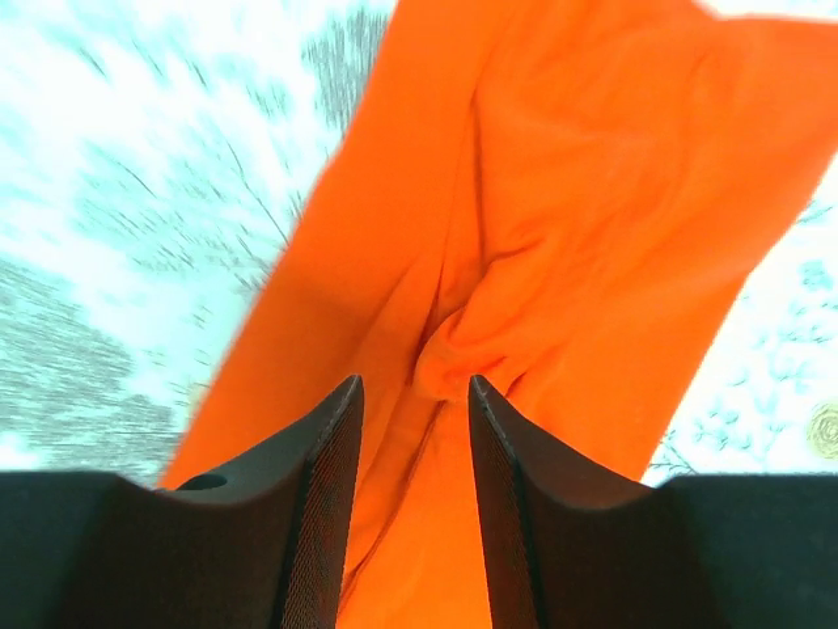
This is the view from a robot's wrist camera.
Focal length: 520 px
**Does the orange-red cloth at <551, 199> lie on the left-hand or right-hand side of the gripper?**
right

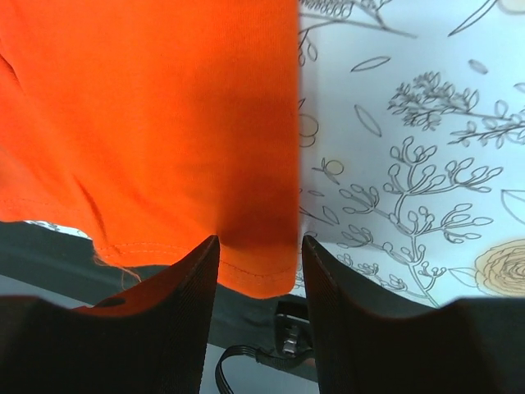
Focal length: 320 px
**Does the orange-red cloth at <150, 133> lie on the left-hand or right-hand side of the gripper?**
left

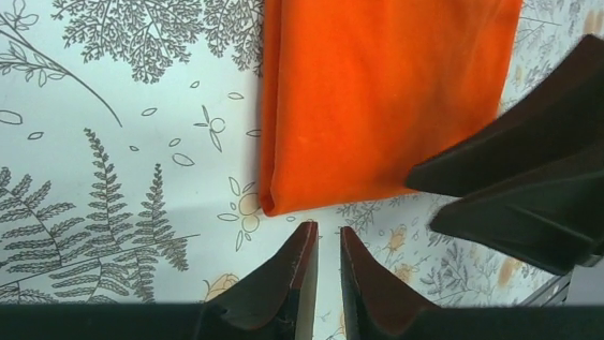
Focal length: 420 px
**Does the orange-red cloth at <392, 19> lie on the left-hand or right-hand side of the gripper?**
right

